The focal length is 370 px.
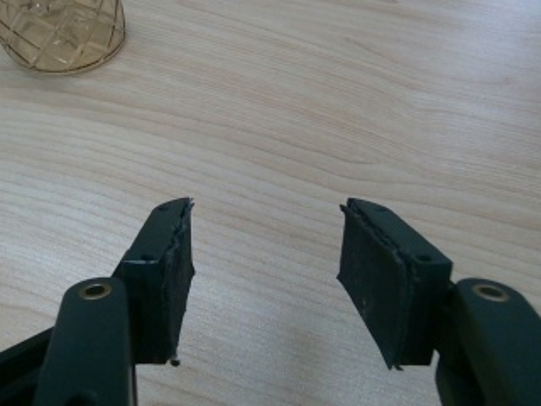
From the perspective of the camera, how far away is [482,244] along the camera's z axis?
0.536 ft

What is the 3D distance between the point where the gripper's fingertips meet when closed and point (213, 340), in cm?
5.0

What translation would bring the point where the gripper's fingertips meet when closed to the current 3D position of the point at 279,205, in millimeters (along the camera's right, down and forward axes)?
(6, -5, 51)

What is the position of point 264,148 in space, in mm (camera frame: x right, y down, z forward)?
(-3, -27, 182)

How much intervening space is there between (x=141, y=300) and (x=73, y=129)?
0.467 feet

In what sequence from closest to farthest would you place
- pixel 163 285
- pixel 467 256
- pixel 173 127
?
1. pixel 163 285
2. pixel 467 256
3. pixel 173 127

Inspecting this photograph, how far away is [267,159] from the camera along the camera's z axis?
0.583 ft

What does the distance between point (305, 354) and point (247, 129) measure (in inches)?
4.30

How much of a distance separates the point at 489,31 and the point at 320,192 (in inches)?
7.09

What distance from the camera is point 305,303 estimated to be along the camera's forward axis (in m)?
0.141

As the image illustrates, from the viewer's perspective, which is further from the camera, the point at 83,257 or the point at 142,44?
the point at 142,44

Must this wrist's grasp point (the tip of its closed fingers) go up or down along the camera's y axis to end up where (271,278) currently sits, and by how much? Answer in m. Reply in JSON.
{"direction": "down", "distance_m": 0.023}

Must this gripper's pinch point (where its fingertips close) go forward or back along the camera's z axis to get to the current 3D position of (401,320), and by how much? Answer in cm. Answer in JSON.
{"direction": "back", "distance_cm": 3.8}

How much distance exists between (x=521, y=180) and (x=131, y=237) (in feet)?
0.596

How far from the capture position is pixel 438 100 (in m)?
0.211

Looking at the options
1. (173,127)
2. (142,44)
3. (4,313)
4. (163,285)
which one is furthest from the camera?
(142,44)

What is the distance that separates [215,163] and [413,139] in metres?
0.101

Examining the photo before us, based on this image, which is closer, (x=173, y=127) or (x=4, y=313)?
(x=4, y=313)

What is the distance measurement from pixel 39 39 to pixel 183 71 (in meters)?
0.076

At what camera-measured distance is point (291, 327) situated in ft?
0.446

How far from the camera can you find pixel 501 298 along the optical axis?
68 mm

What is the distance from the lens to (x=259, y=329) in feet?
0.441

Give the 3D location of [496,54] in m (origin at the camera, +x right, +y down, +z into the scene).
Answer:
(0.138, -0.091, 0.238)

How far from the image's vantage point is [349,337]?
0.136 metres

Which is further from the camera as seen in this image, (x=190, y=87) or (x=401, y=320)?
(x=190, y=87)

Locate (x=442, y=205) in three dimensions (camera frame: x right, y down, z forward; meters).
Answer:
(0.076, 0.001, 0.172)

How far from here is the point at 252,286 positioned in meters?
0.143
